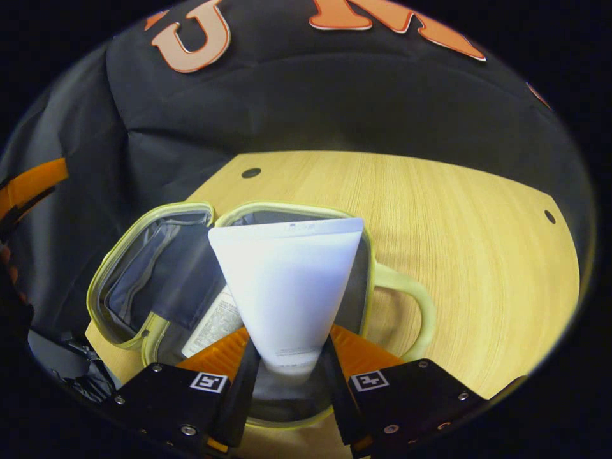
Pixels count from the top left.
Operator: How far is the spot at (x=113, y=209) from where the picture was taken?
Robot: ~52cm
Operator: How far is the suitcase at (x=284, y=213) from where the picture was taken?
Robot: ~28cm
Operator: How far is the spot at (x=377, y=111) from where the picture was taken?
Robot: ~35cm
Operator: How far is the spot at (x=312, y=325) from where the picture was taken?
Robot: ~9cm
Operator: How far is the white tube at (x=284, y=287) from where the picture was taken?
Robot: ~8cm
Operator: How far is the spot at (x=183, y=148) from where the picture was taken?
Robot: ~54cm
